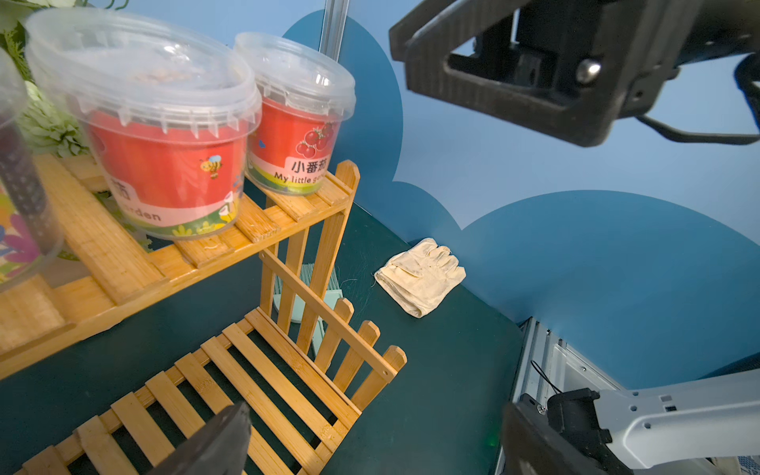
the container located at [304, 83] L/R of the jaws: Left
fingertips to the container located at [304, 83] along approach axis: 3.9in
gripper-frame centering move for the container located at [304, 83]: 1.4in left, 4.0in up
